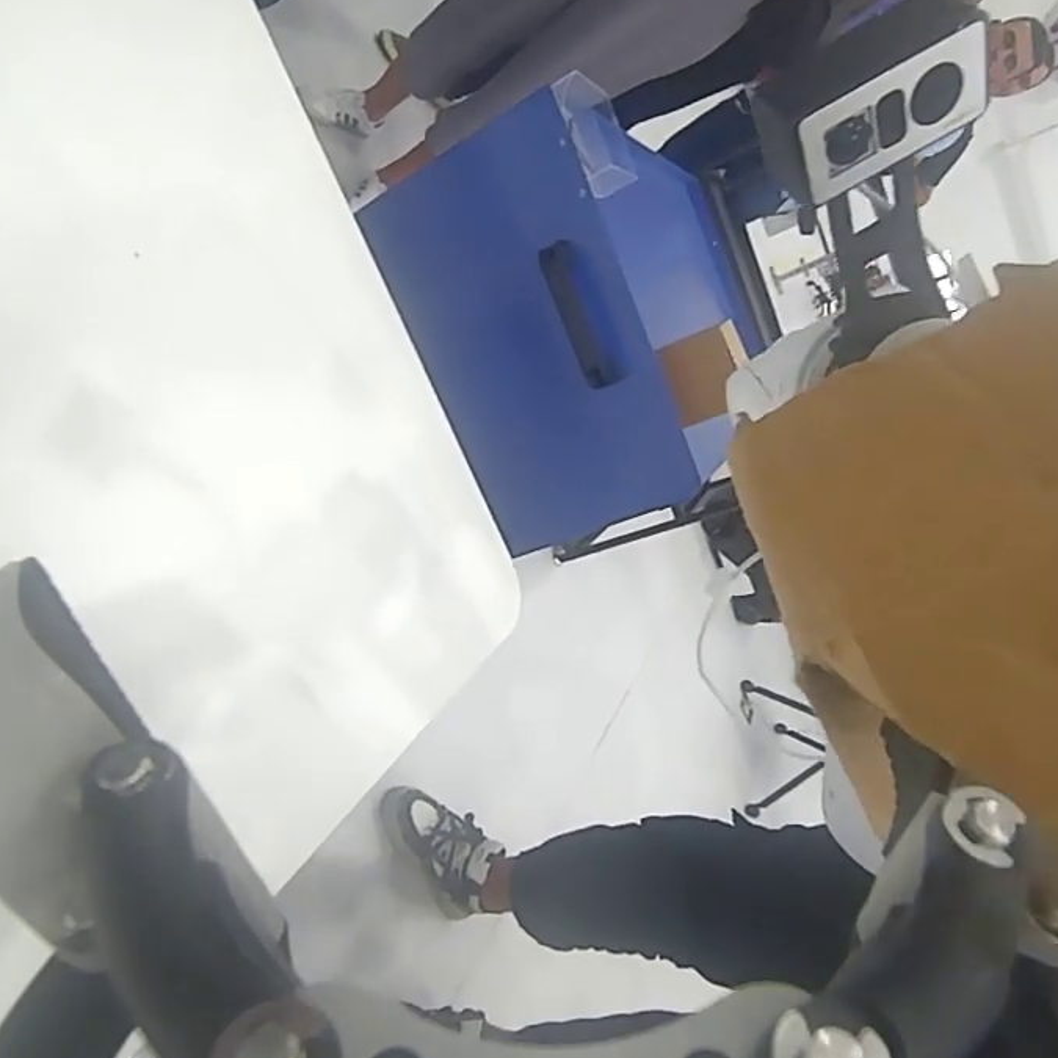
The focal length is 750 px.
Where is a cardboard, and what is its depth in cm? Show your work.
Pixel: (695, 362)
Edges: (694, 334), (722, 413)
Apparent size = √((722 - 694)² + (413 - 334)²) = 84 px
True size ≈ 8.2 cm
Distance = focal length × true size / apparent size = 750 × 8.2 / 84 = 73.2 cm
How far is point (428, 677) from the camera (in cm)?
54.0
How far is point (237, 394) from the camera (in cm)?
45.6
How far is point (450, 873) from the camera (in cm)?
135.3
